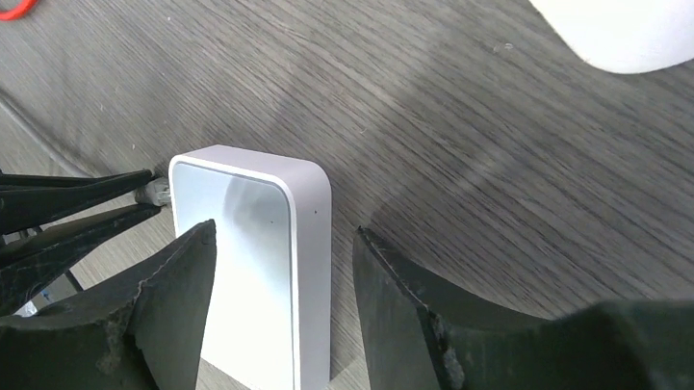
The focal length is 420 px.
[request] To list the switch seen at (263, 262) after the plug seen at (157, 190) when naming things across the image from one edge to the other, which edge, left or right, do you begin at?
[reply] Left.
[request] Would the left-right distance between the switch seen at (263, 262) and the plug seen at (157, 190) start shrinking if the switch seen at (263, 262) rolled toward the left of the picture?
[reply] Yes.
